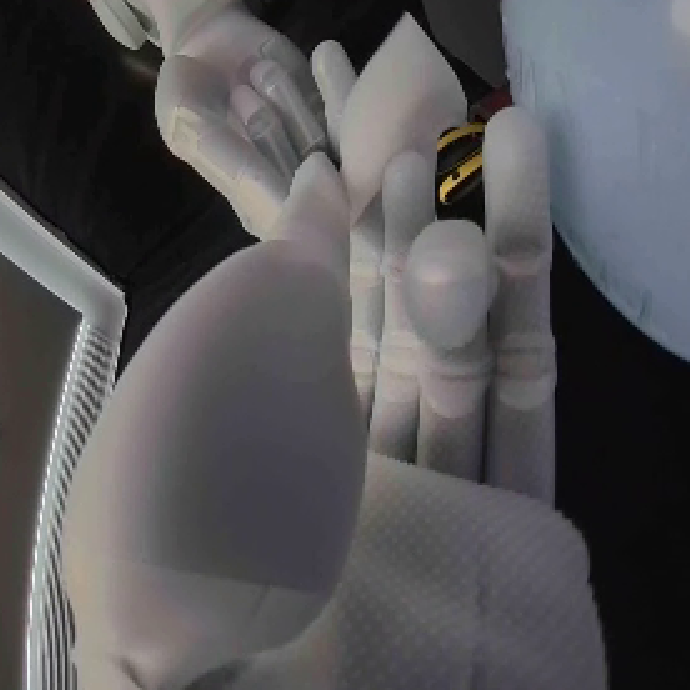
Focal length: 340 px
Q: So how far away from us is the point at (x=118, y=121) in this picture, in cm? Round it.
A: Somewhere near 91 centimetres.
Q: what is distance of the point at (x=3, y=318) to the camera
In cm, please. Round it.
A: Roughly 87 centimetres from the viewpoint.
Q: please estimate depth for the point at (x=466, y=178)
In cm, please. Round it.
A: I'd estimate 36 centimetres.
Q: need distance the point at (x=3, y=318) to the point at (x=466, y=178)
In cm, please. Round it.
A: Just about 153 centimetres.
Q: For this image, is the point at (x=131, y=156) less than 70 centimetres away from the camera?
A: no
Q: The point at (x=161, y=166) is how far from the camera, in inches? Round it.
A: Its depth is about 43 inches.
